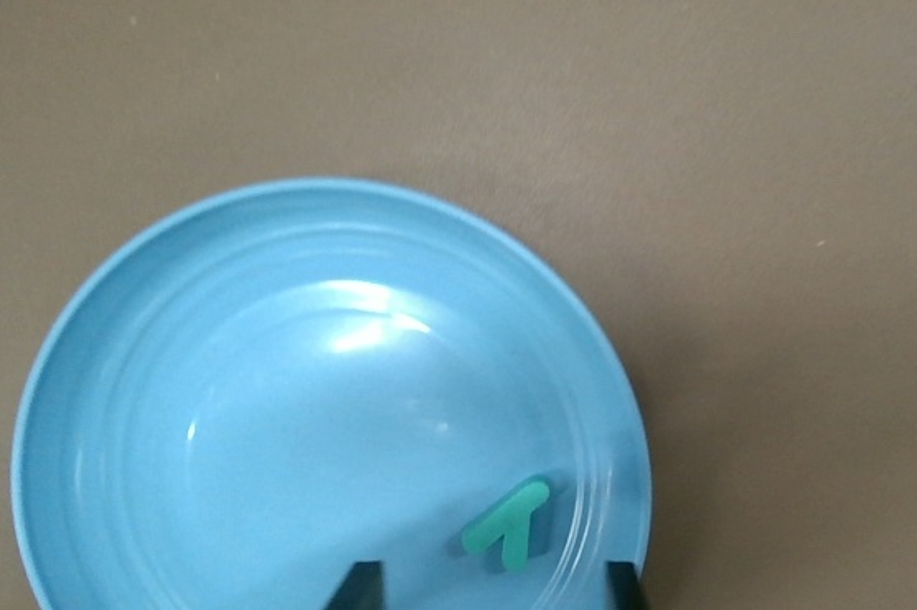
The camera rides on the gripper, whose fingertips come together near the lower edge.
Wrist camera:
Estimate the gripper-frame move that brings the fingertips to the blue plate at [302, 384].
left 2.6 inches, up 1.8 inches and forward 2.0 inches
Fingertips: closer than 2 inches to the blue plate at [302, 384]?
no
